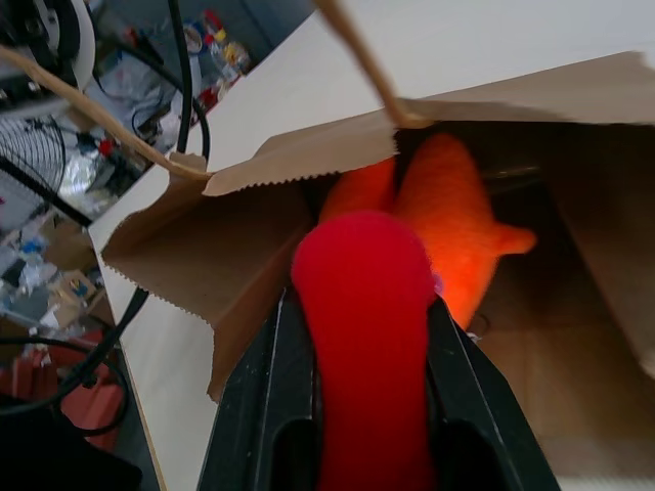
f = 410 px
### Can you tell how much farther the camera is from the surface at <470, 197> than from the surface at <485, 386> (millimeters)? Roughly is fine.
98

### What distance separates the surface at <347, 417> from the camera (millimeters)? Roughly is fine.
60

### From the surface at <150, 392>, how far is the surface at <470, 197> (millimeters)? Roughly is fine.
251

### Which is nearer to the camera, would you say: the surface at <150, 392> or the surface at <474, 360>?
surface at <474, 360>

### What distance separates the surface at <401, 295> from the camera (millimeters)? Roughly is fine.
67

